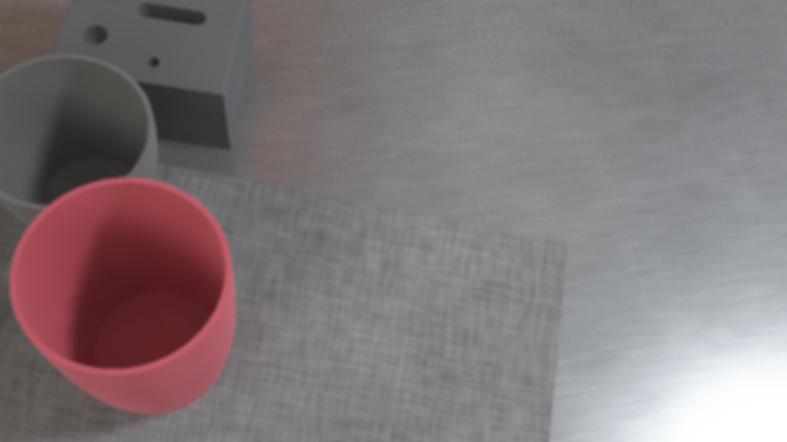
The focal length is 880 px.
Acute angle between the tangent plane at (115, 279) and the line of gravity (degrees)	10
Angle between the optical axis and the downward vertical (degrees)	27
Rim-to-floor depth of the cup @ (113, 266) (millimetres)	105
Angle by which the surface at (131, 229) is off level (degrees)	86
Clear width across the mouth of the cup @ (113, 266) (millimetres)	86
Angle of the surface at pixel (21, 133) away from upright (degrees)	12
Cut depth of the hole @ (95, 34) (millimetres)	7
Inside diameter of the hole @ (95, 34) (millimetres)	13
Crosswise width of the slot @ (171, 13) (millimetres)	10
